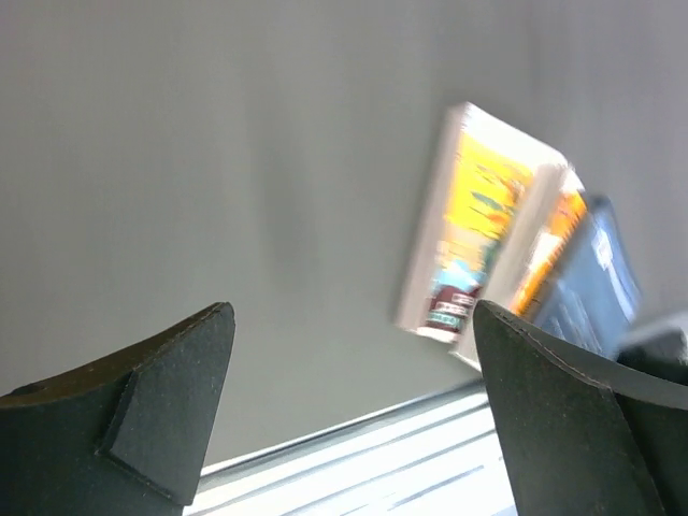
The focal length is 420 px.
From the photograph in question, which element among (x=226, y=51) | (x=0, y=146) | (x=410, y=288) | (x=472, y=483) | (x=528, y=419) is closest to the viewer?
(x=528, y=419)

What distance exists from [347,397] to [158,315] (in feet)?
0.541

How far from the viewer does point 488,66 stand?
390 millimetres

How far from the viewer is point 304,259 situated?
1.084 ft

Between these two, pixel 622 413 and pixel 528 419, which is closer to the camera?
pixel 622 413

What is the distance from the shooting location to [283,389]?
33.1 centimetres

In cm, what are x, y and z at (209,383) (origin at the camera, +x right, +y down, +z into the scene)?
(-4.2, 3.7, 12.5)

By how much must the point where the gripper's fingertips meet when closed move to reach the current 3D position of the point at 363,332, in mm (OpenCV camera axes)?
(11, 43, 207)

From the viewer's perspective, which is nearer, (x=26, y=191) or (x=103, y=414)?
(x=103, y=414)

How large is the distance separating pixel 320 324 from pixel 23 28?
0.895ft

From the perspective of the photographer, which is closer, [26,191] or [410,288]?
[26,191]

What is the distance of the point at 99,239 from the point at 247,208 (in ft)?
0.326

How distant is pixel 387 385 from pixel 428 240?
0.433ft

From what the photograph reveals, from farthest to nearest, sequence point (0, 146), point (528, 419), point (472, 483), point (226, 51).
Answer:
point (472, 483) → point (226, 51) → point (0, 146) → point (528, 419)

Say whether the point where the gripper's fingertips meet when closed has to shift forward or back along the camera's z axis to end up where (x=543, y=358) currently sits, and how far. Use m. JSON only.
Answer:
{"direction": "back", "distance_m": 0.056}

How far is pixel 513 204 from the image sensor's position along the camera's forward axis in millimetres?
383

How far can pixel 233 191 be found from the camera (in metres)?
0.305

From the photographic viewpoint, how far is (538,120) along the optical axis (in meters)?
0.418

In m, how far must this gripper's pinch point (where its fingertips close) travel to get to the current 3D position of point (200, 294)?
0.186

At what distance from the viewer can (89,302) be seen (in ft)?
0.897

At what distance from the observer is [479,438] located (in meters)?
0.415

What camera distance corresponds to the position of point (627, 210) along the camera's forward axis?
483mm

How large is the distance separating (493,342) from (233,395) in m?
0.242

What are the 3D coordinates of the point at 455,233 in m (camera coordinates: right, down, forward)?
(0.090, -0.021, 0.357)

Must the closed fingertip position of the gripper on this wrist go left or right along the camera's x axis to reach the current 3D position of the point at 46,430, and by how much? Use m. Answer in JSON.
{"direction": "left", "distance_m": 0.045}

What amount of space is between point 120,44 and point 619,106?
0.494 m

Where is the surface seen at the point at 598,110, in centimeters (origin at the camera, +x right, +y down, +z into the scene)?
(27.1, -16.2, 45.2)
